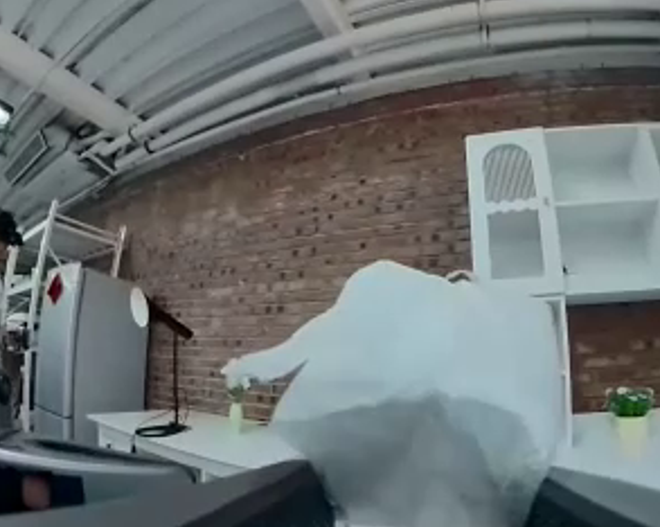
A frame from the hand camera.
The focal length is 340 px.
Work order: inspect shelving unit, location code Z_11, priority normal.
Less than 200 cm from the camera: is that where the point at (575,435) is? Return a boolean.
true
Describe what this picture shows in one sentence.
A large white, translucent sheet or bag is held up in front of the camera in a room with a brick wall, white furniture, a fridge, a lamp and exposed ceiling pipes.
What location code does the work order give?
The work order gives the location code Z_11.
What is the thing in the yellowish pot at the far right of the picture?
It is a small green plant with little pale flowers.
From the camera's point of view, how much farther is the point at (203,174) than the point at (411,404) (cm)? No need to be exact.
235 cm
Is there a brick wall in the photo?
Yes, there is.
